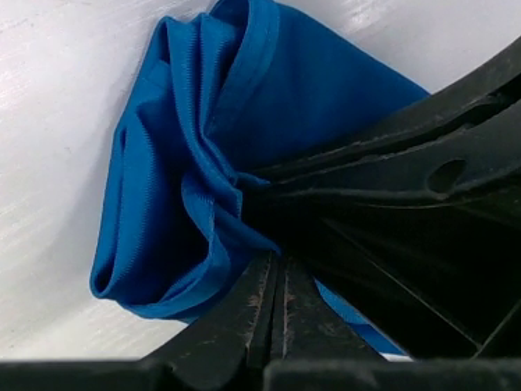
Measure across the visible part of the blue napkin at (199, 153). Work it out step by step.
Actual size ~ 9.0 cm
Edge pixels: (93, 263), (323, 27)
Size in the image = sqrt((323 - 93)**2 + (263 - 27)**2) = 330 px
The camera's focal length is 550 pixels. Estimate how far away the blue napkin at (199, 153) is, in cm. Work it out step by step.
Depth = focal length * actual size / size in the image = 550 * 9.0 / 330 = 15.0 cm
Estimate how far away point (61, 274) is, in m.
0.16
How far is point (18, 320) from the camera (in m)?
0.15
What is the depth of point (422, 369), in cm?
3.4
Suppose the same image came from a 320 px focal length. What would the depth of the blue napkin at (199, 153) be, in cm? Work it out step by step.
Depth = focal length * actual size / size in the image = 320 * 9.0 / 330 = 8.7 cm
